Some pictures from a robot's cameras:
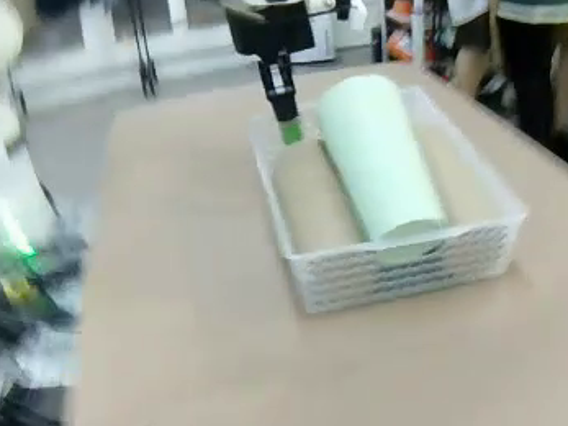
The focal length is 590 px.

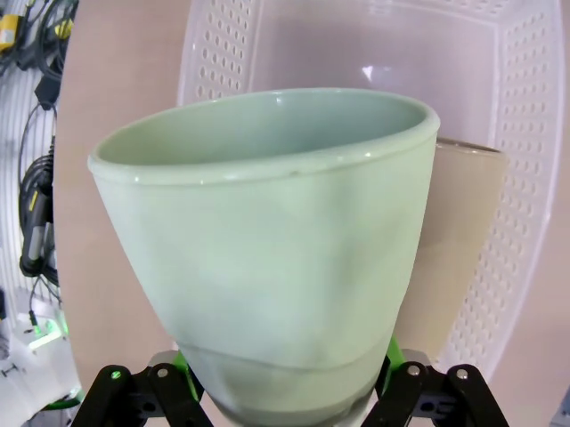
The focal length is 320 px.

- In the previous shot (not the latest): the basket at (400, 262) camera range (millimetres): 483
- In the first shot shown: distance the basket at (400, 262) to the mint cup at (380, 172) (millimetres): 76
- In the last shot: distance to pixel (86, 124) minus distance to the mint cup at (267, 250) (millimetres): 215
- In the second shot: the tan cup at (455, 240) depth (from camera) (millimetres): 141
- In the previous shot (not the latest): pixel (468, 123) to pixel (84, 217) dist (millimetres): 667
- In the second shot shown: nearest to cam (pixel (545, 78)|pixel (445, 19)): pixel (545, 78)
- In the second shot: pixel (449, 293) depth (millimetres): 154
